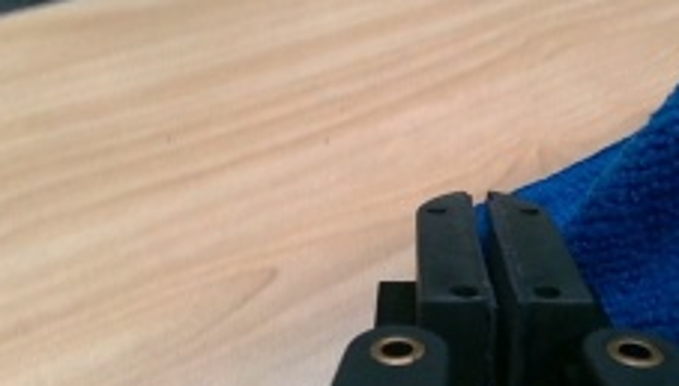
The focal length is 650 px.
Tell me how far into the scene the spot at column 402, row 312 sits, measured from the camera.

8.9cm

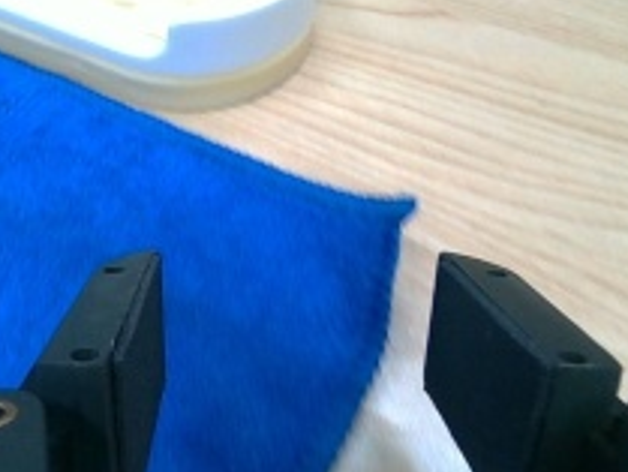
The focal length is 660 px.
Tell me how far into the scene the spot at column 575, row 407 sits, measured from the camera.

7.3cm

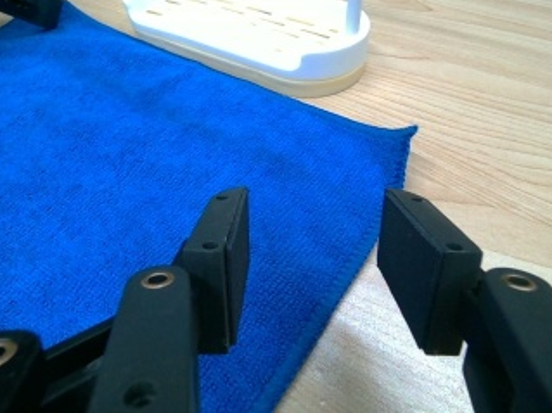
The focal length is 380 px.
Tell me how far into the scene the spot at column 120, row 173 sits, measured from the camera.

17.8cm

